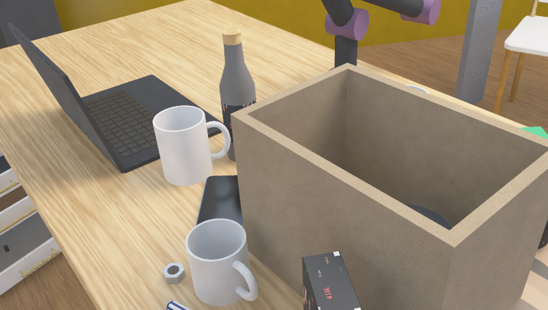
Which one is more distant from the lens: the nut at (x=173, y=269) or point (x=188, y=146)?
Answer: point (x=188, y=146)
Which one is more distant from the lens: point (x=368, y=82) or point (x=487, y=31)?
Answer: point (x=487, y=31)
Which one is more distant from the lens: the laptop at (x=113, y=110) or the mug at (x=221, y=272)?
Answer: the laptop
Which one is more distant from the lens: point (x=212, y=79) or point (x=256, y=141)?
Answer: point (x=212, y=79)
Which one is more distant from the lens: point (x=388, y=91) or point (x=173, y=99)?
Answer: point (x=173, y=99)
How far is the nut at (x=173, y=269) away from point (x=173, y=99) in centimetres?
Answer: 50 cm
